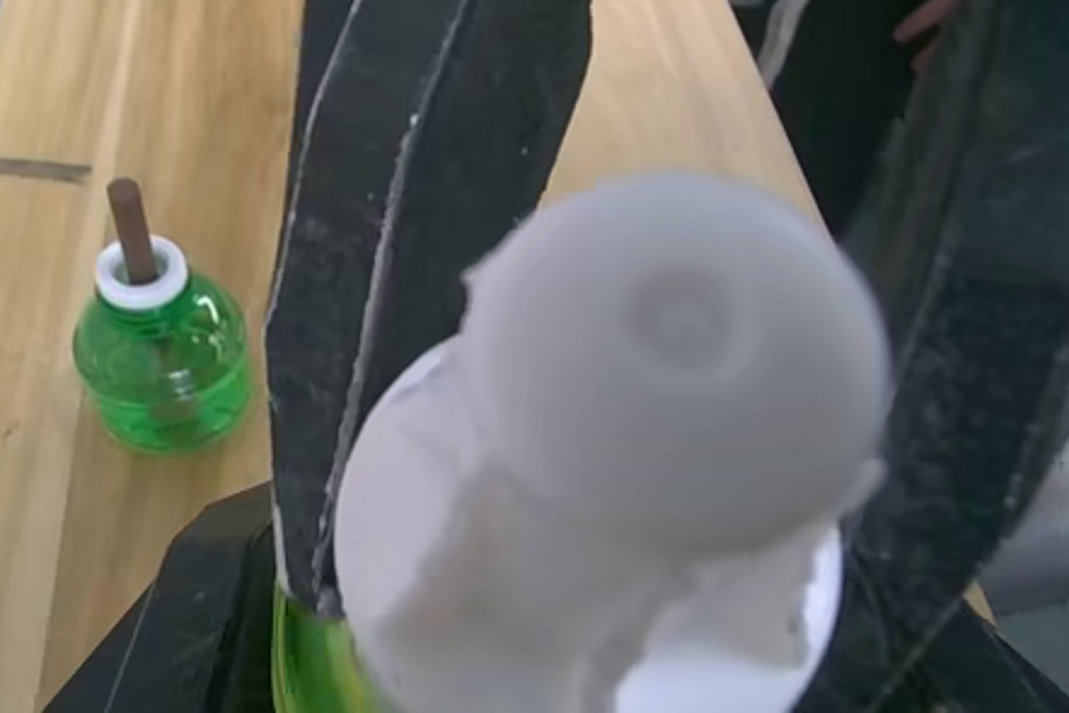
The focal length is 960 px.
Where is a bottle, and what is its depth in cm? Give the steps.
Location: (163, 363)
Opposite edges: (85, 380), (204, 278)
Size in the image = √((204 - 85)² + (380 - 278)²) = 157 px
Real size ≈ 4.0 cm
Depth = focal length · real size / size in the image = 960 · 4.0 / 157 = 24.5 cm
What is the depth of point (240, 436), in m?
0.262
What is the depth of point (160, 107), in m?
0.339
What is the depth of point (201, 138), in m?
0.330
